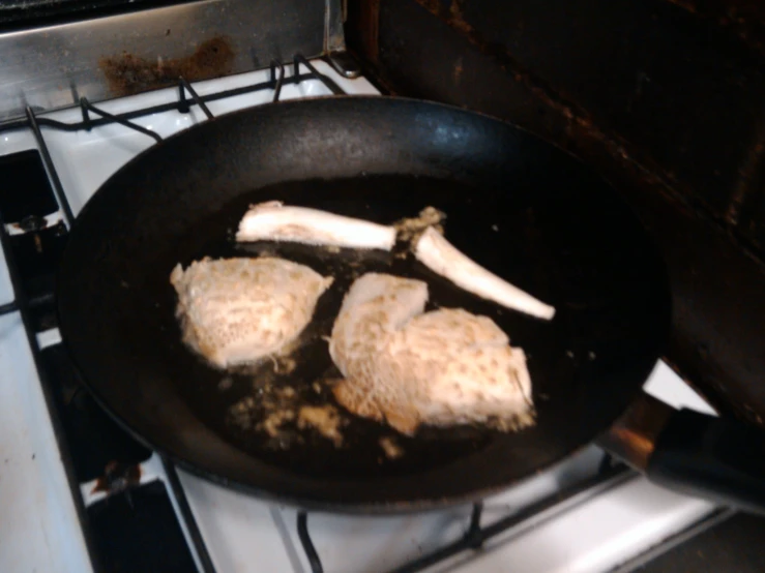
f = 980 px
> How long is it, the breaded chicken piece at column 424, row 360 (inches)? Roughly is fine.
Approximately 4 in
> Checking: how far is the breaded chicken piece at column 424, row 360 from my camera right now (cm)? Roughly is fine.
Approximately 45 cm
